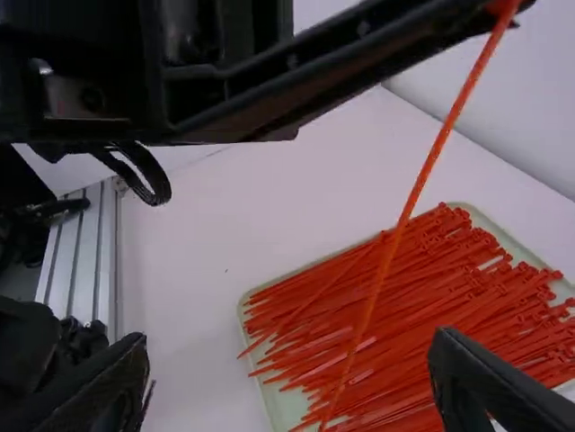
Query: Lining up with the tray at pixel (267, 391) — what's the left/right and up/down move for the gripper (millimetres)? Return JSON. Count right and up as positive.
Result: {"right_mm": -26, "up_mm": -278}
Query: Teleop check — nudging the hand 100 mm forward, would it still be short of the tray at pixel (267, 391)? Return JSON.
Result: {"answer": true}
